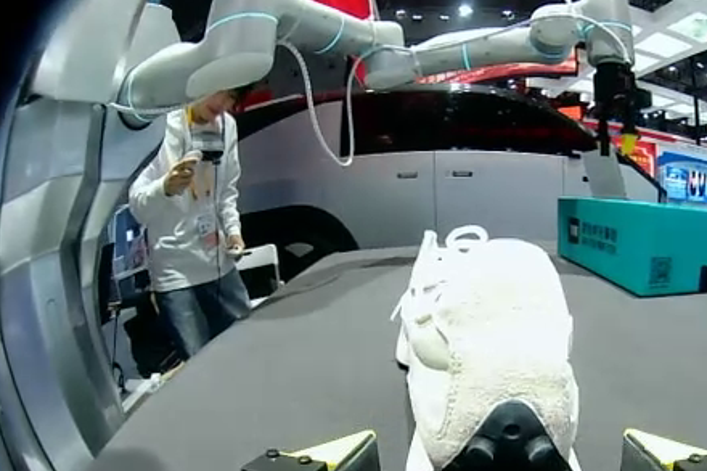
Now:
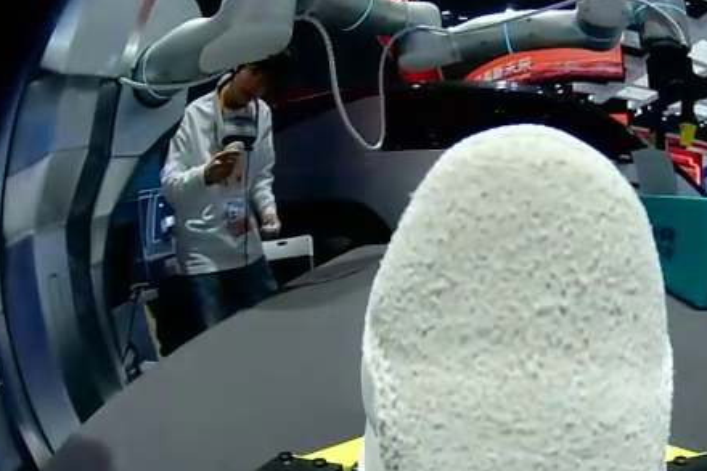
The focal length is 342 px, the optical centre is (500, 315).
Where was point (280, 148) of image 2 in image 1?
[243, 161]
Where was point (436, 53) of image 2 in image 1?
[400, 72]
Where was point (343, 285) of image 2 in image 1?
[324, 293]
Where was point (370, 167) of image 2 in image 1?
[329, 173]
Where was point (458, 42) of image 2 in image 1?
[420, 61]
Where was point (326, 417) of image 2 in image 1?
[344, 400]
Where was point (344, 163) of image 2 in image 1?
[303, 169]
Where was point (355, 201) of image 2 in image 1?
[315, 207]
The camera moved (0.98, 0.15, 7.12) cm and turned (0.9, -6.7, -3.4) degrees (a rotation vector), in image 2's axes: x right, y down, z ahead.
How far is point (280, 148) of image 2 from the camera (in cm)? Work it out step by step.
In image 1: (243, 161)
Lens distortion: too large to triangulate
Depth ≈ 219.5 cm
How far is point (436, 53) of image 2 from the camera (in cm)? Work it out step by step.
In image 1: (400, 72)
Lens distortion: too large to triangulate
Depth ≈ 53.4 cm
